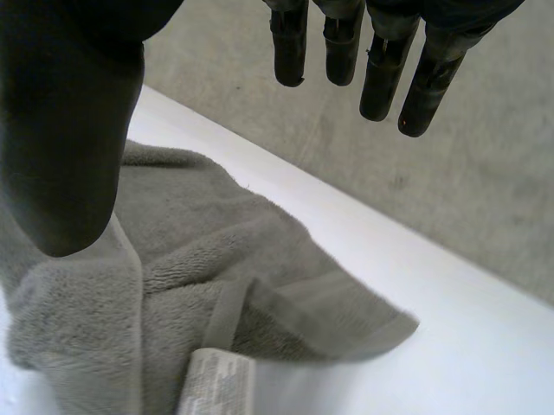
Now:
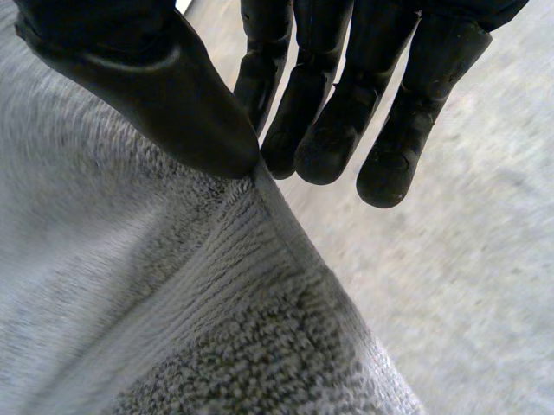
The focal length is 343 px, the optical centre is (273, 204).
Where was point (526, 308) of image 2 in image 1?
out of view
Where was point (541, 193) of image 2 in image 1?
out of view
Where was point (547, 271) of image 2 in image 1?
out of view
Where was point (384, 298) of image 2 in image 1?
[491, 99]
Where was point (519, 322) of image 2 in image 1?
out of view
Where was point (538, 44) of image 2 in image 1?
out of view
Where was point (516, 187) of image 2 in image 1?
out of view
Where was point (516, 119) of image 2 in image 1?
out of view
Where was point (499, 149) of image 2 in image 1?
out of view
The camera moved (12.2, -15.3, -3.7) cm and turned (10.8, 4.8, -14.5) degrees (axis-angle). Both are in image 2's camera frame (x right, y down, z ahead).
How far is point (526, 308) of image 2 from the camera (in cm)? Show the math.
Same point in image 1: out of view, so can't triangulate
Depth ≈ 54.4 cm
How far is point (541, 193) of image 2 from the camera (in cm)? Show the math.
Same point in image 1: out of view, so can't triangulate
Depth ≈ 54.9 cm
